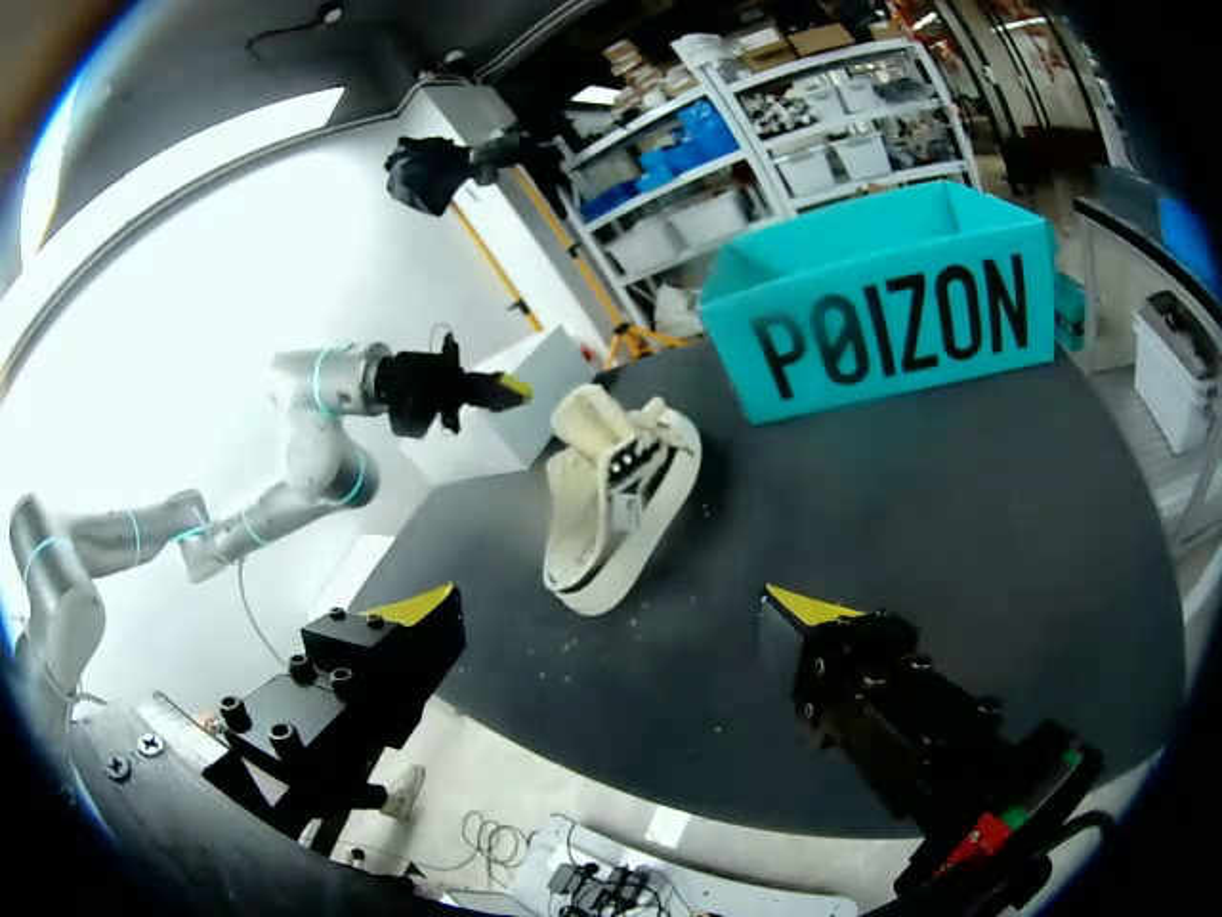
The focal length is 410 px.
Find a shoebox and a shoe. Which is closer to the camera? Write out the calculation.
Shoebox: at (888, 316), depth: about 29.7 cm
Shoe: at (611, 488), depth: about 36.7 cm
Comparison: 29.7 < 36.7
Closer: shoebox
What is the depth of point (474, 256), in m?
2.037
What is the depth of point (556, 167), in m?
1.981
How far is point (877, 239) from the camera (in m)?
0.448
